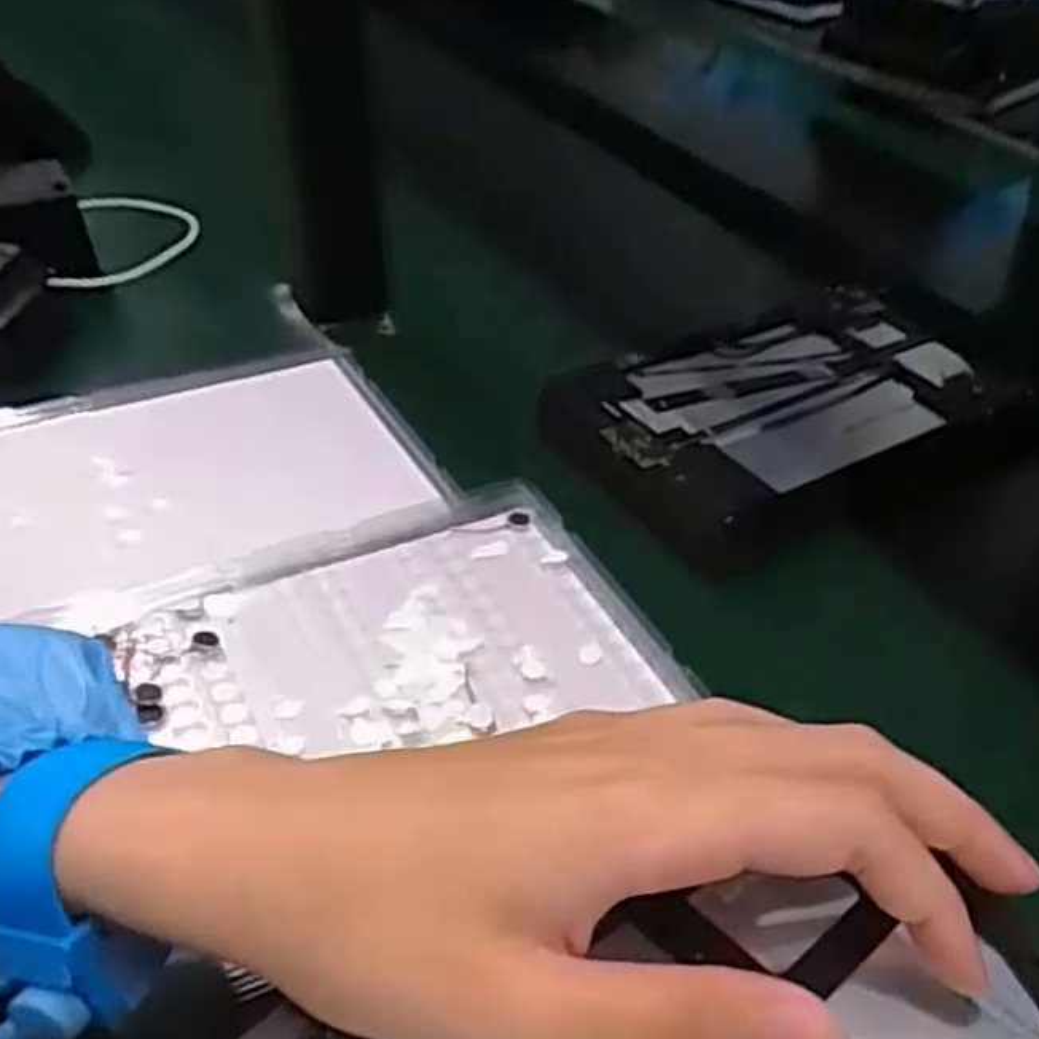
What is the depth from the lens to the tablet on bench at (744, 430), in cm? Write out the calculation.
Opposite edges: (538, 419), (1010, 393)
Real size across the view: about 25.7 cm
Size in pixels = sqrt((1010 - 538)^2 + (419 - 393)^2) = 473 px
Focal length: about 1060 px
Depth = focal length * real size / size in pixels = 1060 * 25.7 / 473 = 57.6 cm
